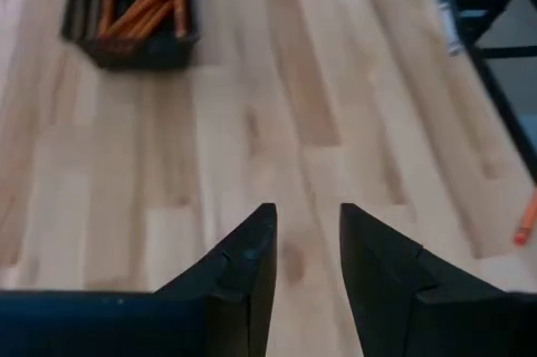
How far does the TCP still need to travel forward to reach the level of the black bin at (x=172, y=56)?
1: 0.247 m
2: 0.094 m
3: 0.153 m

1

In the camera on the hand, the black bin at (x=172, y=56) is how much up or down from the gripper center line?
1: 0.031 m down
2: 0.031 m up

2

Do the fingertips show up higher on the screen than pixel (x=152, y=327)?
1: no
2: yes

2

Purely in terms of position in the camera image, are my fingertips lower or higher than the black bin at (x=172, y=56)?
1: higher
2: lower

2

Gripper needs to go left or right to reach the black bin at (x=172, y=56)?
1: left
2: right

1

